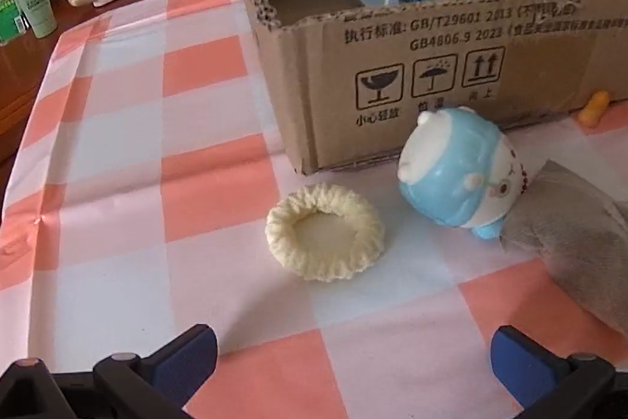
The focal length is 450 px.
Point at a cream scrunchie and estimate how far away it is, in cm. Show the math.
Pixel: (324, 266)
Edges: (279, 261), (371, 205)
Size in pixels = √((371 − 279)² + (261 − 205)²) = 108 px
Actual size ≈ 4.2 cm
Distance from the camera = focal length × actual size ÷ size in pixels = 450 × 4.2 ÷ 108 = 17.5 cm
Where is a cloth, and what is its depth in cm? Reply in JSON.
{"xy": [626, 258], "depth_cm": 13.8}
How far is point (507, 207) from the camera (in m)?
0.164
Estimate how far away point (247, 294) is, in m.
0.167
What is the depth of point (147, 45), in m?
0.287
